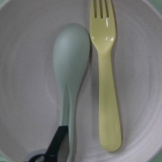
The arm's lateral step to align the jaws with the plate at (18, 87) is 100 millimeters left.
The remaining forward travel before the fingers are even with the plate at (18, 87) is 44 millimeters.
